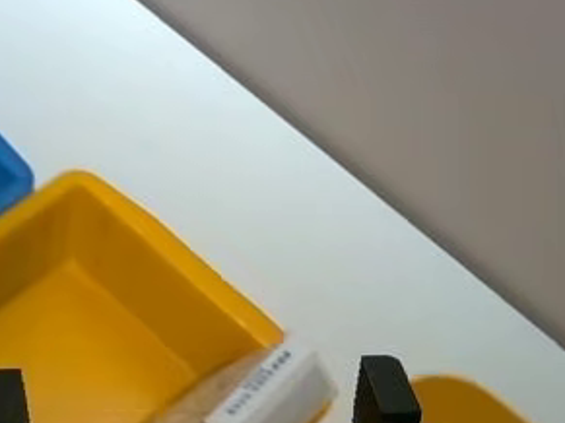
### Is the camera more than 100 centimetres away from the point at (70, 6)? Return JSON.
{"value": false}

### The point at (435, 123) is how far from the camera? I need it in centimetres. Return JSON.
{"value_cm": 53.1}

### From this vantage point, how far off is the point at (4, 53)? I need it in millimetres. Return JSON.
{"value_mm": 536}

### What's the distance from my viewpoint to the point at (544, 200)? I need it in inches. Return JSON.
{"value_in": 20.3}

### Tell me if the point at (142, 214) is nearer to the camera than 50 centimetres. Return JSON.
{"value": true}

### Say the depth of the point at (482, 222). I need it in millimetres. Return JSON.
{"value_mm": 548}

